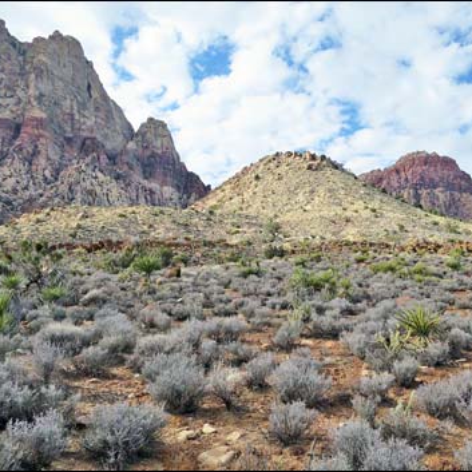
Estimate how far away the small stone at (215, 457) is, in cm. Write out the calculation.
Opposite edges: (197, 458), (237, 452)
Real span ~ 40.5 cm
Apparent span = sqrt((237 - 197)**2 + (458 - 452)**2) = 40 px
Focal length ~ 440 px
Depth = focal length * real span / apparent span = 440 * 40.5 / 40 = 445.5 cm
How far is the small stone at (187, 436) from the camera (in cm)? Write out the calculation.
Opposite edges: (176, 437), (199, 432)
Real span ~ 26.5 cm
Apparent span = sqrt((199 - 176)**2 + (437 - 432)**2) = 24 px
Depth = focal length * real span / apparent span = 440 * 26.5 / 24 = 485.8 cm
